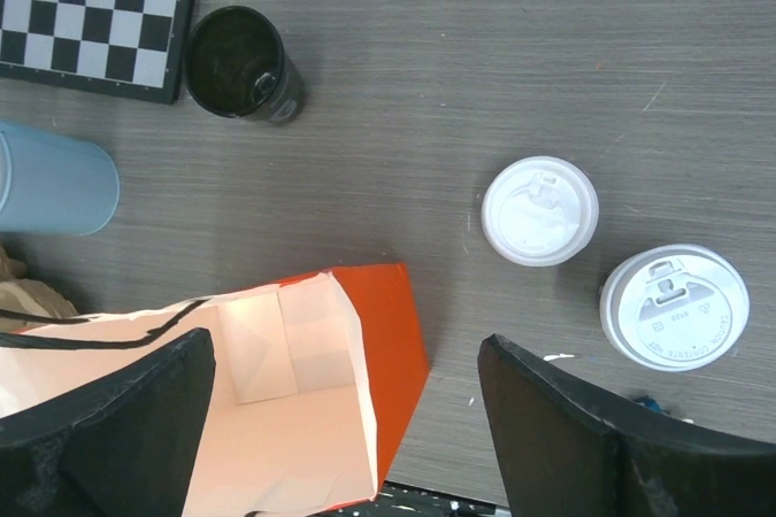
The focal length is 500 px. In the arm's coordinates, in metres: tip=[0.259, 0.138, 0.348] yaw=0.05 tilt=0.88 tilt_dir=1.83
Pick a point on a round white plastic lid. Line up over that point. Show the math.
Round white plastic lid: pixel (542, 198)
Spot straight below the gripper: (435, 293)
Gap right in the picture: about 0.092 m
Gap up in the picture: about 0.083 m
Picture right, in the arm's axes = (cos(yaw), sin(yaw)) = (cos(0.05), sin(0.05)) = (0.999, 0.050)
Picture up, in the arm's axes = (-sin(yaw), cos(yaw)) = (-0.050, 0.999)
Move = gap right * picture right + gap up * picture up = 0.092 * (0.999, 0.050) + 0.083 * (-0.050, 0.999) = (0.088, 0.088) m
Goal = tip + move = (0.259, 0.138) + (0.088, 0.088) = (0.347, 0.226) m
Length of the move = sqrt(0.088^2 + 0.088^2) = 0.124 m
Lined up before moving (within 0.02 m)? 0.124 >= 0.02, so no
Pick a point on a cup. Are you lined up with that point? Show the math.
Cup: pixel (51, 194)
Spot straight below the gripper: (435, 293)
Gap right in the picture: about -0.353 m
Gap up in the picture: about 0.093 m
Picture right, in the arm's axes = (cos(yaw), sin(yaw)) = (cos(0.05), sin(0.05)) = (0.999, 0.050)
Picture up, in the arm's axes = (-sin(yaw), cos(yaw)) = (-0.050, 0.999)
Move = gap right * picture right + gap up * picture up = -0.353 * (0.999, 0.050) + 0.093 * (-0.050, 0.999) = (-0.357, 0.075) m
Goal = tip + move = (0.259, 0.138) + (-0.357, 0.075) = (-0.098, 0.213) m
Length of the move = sqrt((-0.357)^2 + 0.075^2) = 0.365 m
Lined up (within 0.02 m)? 0.365 >= 0.02, so no
